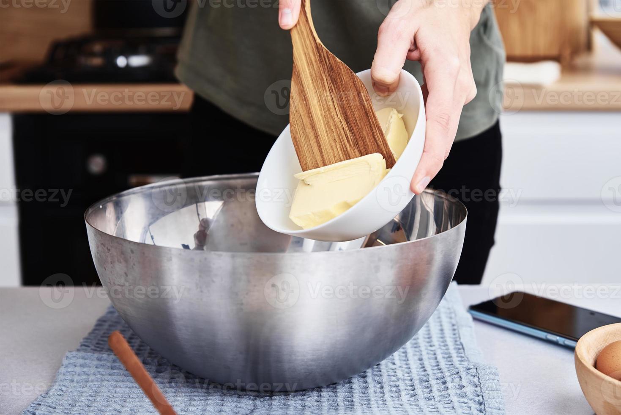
The z-distance from the camera to the black trousers is 111.6 cm.
With the white ceramic bowl at (370, 204) set to zero depth, the point at (277, 197) sits at 13.3 cm.
The distance from the camera to the black oven is 166.4 cm.
The stainless steel mixing bowl at (268, 283) lies at roughly 69.5 cm from the camera.
The camera sees the point at (244, 349) at a depth of 71.8 cm.
